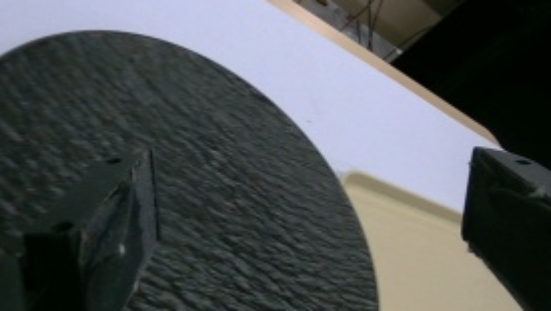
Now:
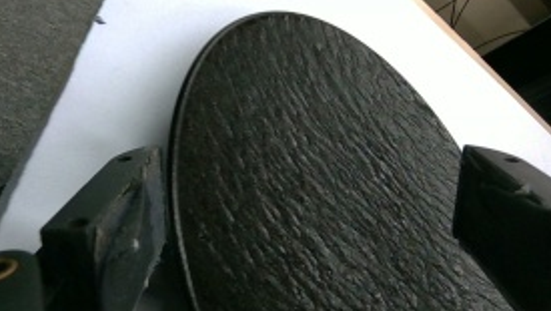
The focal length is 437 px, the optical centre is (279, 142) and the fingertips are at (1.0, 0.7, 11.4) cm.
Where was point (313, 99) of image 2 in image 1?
[131, 104]
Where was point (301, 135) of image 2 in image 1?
[115, 136]
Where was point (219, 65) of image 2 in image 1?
[4, 82]
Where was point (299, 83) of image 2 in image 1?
[113, 91]
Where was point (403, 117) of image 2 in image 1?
[240, 109]
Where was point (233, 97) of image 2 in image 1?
[24, 109]
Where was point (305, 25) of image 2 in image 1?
[116, 40]
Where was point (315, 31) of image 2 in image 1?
[129, 44]
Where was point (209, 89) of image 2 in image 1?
out of view
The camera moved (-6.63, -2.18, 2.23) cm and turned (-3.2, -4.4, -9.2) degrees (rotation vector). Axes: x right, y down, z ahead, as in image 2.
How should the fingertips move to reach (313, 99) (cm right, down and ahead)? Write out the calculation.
Same point in image 1: (131, 104)
Lens distortion: small
Without the rotation = (131, 104) rotated by (3.2, 4.4, 9.2) degrees = (176, 60)
Parallax in x = 176 − 313 = -137 px
Pixels from centre = 176 − 279 = -103 px
Depth = (focal length × move right − pixels from centre × move ahead) / parallax = (437 × (-6.63) − (-103) × 2.23) / (-137) = (-2897.31 − (-229.69)) / (-137) = -2667.62 / (-137) = 19.5 cm
Right of the camera = (x − centre x) × depth / focal length = (313 − 279) × 19.5 / 437 = 1.5 cm
Down from the camera = (y − centre y) × depth / focal length = (99 − 142) × 19.5 / 437 = -1.9 cm
From the fingertips = (right, down, depth) − fingertips = (1.5, -1.9, 19.5) − (1.0, 0.7, 11.4) = (0.5, -2.6, 8.1) cm
Would closing now pinch that exact spot? no
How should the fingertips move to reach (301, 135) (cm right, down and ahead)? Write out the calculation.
Same point in image 1: (115, 136)
Lens distortion: small
Without the rotation = (115, 136) rotated by (3.2, 4.4, 9.2) degrees = (157, 89)
Parallax in x = 157 − 301 = -144 px
Pixels from centre = 157 − 279 = -122 px
Depth = (focal length × move right − pixels from centre × move ahead) / parallax = (437 × (-6.63) − (-122) × 2.23) / (-144) = (-2897.31 − (-272.06)) / (-144) = -2625.25 / (-144) = 18.2 cm
Right of the camera = (x − centre x) × depth / focal length = (301 − 279) × 18.2 / 437 = 0.9 cm
Down from the camera = (y − centre y) × depth / focal length = (135 − 142) × 18.2 / 437 = -0.3 cm
From the fingertips = (right, down, depth) − fingertips = (0.9, -0.3, 18.2) − (1.0, 0.7, 11.4) = (-0.1, -1.0, 6.8) cm
Would closing now pinch that exact spot? no
